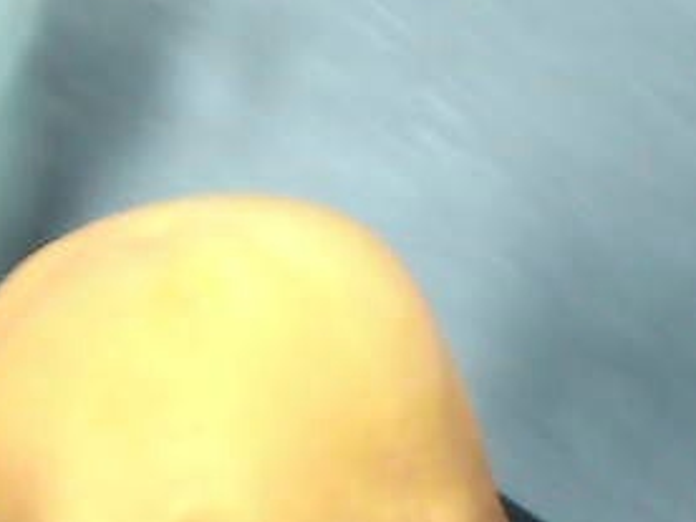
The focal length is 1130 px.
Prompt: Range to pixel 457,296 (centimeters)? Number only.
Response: 33.6

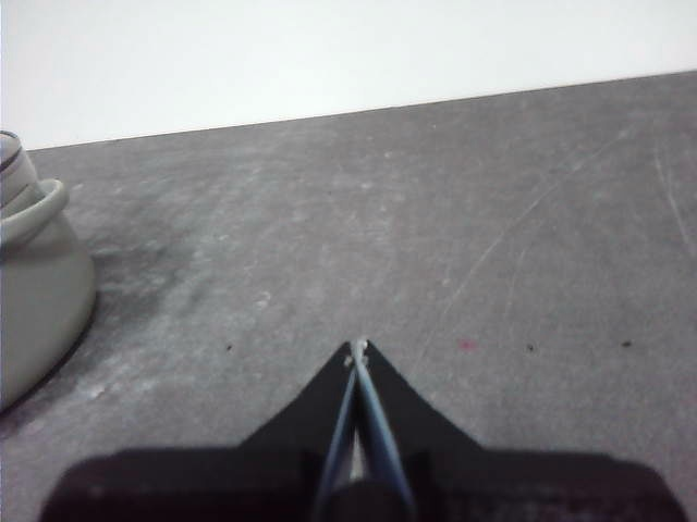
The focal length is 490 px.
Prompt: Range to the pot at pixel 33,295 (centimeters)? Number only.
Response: 30.4

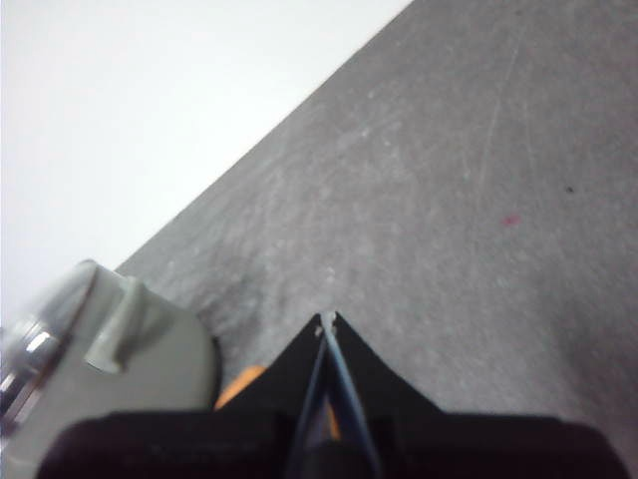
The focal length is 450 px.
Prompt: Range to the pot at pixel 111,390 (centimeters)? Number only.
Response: 31.0

